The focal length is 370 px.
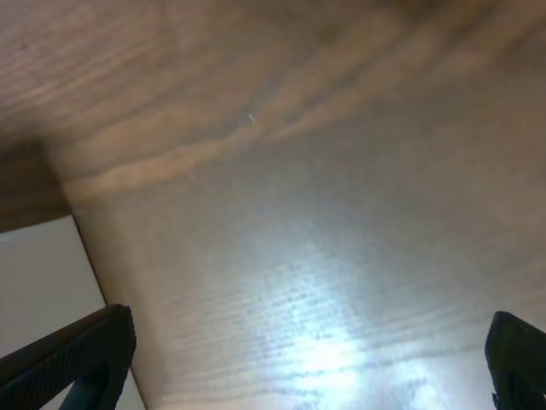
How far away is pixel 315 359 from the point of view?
9.89 inches

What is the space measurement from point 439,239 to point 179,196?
0.552 feet

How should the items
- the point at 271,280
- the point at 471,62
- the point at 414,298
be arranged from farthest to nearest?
the point at 271,280 → the point at 414,298 → the point at 471,62

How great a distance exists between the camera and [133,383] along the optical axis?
296mm

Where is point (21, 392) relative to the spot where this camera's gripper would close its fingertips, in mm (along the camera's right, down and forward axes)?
(-50, -3, -29)

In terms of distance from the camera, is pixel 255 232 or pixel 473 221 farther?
pixel 255 232

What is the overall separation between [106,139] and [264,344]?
0.177 m

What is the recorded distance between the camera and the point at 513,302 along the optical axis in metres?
0.208

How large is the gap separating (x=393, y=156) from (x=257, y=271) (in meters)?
0.115

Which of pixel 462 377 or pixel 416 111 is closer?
pixel 416 111

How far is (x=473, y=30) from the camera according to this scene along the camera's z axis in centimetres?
18.3

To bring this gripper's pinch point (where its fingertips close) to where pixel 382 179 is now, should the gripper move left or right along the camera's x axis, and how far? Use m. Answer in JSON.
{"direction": "right", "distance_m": 0.057}

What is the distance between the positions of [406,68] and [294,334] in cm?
18.2

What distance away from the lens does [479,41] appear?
184mm

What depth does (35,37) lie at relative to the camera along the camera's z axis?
25.4 cm

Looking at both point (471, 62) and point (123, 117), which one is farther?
point (123, 117)

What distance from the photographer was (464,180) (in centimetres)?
20.1

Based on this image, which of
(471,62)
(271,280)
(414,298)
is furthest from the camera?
(271,280)

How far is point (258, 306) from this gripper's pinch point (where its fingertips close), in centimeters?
16.4

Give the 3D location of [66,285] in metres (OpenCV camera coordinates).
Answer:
(-0.137, 0.054, 0.259)

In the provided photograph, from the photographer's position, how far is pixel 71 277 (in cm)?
26.4

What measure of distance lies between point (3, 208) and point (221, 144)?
18.3cm

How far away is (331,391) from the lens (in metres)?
0.253

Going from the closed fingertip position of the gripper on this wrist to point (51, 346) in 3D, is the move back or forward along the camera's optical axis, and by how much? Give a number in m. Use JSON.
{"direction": "back", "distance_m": 0.018}

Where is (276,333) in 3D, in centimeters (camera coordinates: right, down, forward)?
(0.3, 8.8, 25.5)

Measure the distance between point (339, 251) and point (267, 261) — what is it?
0.048 meters

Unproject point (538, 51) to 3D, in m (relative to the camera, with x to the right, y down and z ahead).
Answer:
(0.137, -0.079, 0.178)
